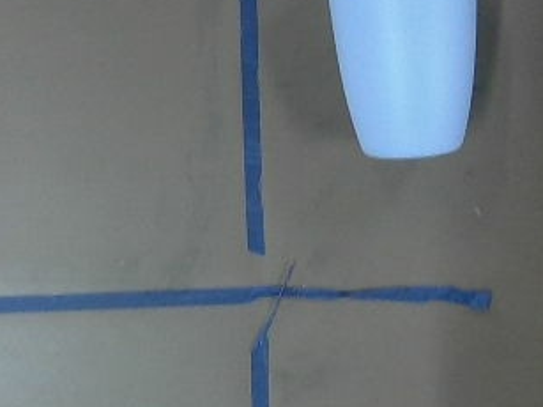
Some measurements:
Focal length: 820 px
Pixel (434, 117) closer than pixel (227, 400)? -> yes
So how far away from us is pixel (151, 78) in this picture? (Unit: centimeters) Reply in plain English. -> Its depth is about 45.7 cm.
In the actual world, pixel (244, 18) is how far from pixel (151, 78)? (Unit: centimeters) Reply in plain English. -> It comes to 6.2 cm.
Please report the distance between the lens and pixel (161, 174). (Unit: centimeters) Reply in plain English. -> Estimated at 46.3 cm.
